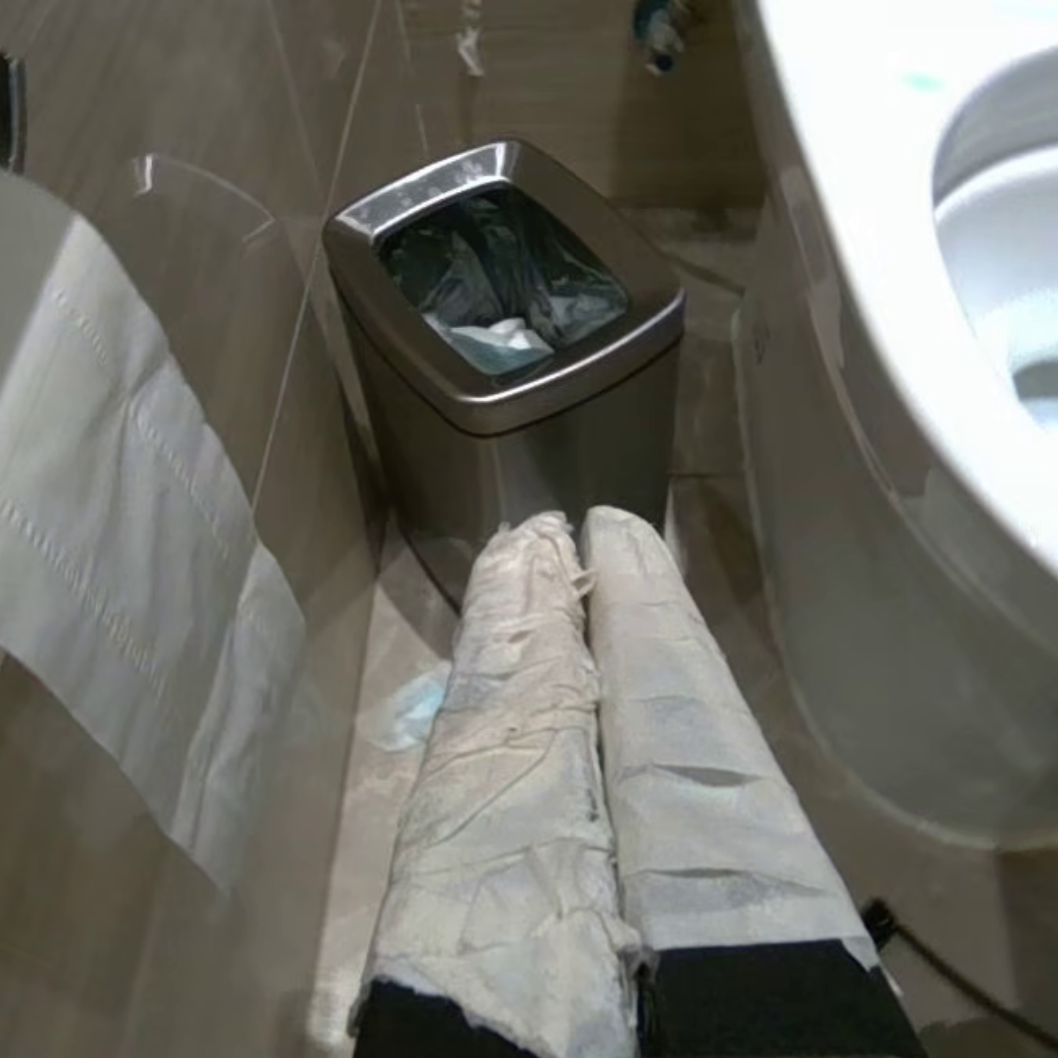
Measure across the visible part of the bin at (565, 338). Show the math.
True size ~ 23.0 cm
Endpoints: (369, 411), (684, 295)
Size in pixels = sqrt((684 - 369)**2 + (411 - 295)**2) = 336 px
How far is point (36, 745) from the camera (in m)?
0.40
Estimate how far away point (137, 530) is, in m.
0.26
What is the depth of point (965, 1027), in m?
0.69
